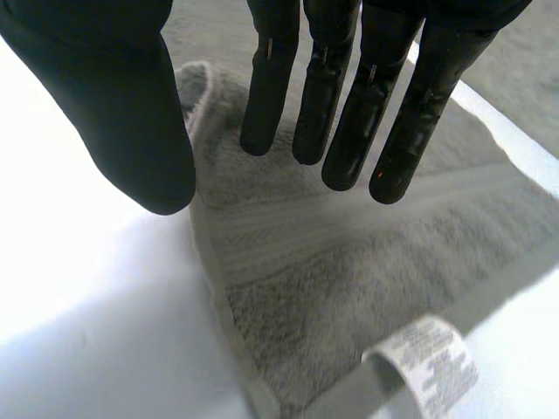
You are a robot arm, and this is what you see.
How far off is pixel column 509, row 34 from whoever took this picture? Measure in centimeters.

52.3 cm

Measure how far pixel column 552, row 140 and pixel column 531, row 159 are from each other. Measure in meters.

0.068 m

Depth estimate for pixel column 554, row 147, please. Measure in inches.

20.4 in

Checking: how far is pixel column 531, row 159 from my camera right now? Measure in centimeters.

49.1 cm

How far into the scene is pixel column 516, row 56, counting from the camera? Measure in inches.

20.6 in

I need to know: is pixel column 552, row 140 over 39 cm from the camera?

yes

